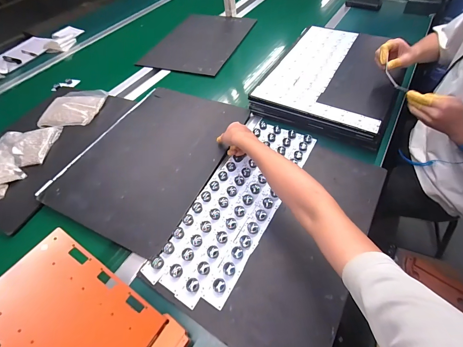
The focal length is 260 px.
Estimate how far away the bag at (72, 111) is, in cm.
84.4
